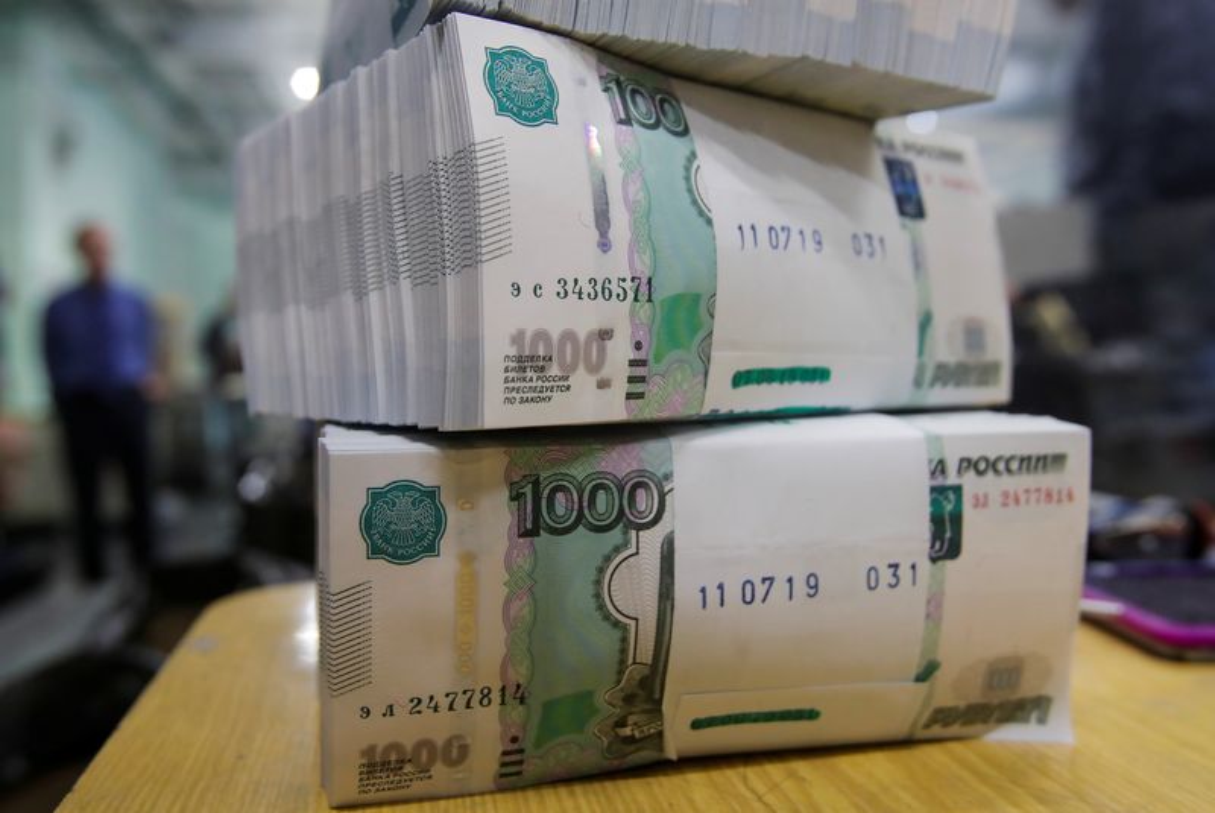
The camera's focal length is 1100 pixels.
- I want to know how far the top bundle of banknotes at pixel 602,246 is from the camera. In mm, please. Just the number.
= 218
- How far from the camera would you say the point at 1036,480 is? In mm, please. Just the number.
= 238
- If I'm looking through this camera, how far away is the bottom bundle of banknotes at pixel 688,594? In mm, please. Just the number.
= 224
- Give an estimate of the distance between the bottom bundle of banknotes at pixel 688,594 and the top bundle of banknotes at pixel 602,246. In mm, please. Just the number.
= 72
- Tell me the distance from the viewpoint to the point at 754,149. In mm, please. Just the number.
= 237
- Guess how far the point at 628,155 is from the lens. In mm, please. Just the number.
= 222
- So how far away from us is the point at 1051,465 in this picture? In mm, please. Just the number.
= 239
